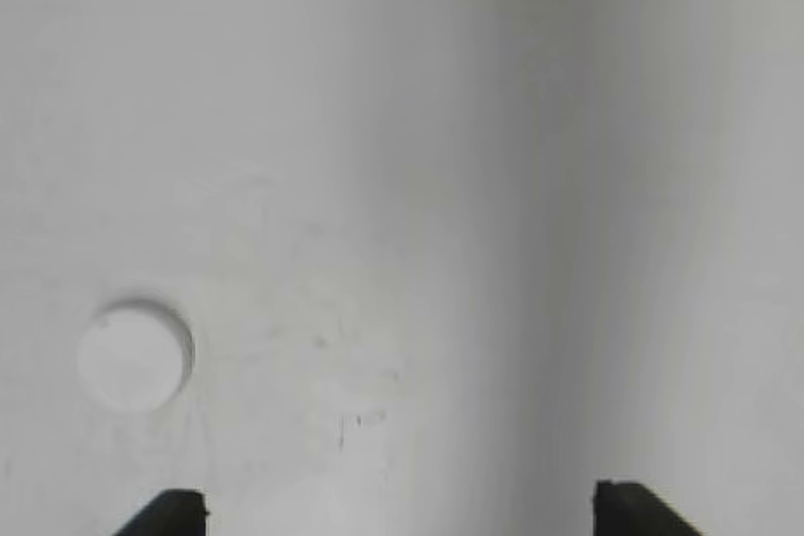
- the cap observed depth: 12.4 inches
- the cap - width: 1.7 inches
